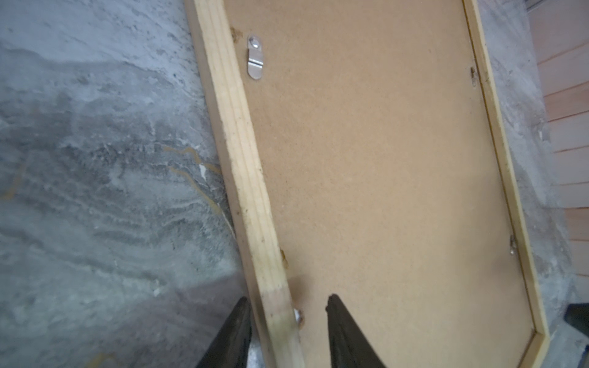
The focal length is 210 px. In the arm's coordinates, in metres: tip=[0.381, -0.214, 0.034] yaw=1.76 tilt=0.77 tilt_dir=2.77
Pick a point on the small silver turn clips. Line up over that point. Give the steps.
Small silver turn clips: pixel (255, 57)
Spot straight below the gripper: (286, 308)
Error right in the picture ≈ -0.016 m
Error up in the picture ≈ 0.119 m
Picture right, in the arm's axes = (cos(yaw), sin(yaw)) = (cos(1.76), sin(1.76)) = (-0.188, 0.982)
Picture up, in the arm's axes = (-sin(yaw), cos(yaw)) = (-0.982, -0.188)
Move = error right * picture right + error up * picture up = -0.016 * (-0.188, 0.982) + 0.119 * (-0.982, -0.188) = (-0.114, -0.038) m
Target = tip + move = (0.381, -0.214) + (-0.114, -0.038) = (0.267, -0.252) m
Distance to move = sqrt((-0.114)^2 + (-0.038)^2) = 0.120 m
Lined up before the move (within 0.02 m)? 0.120 >= 0.02, so no
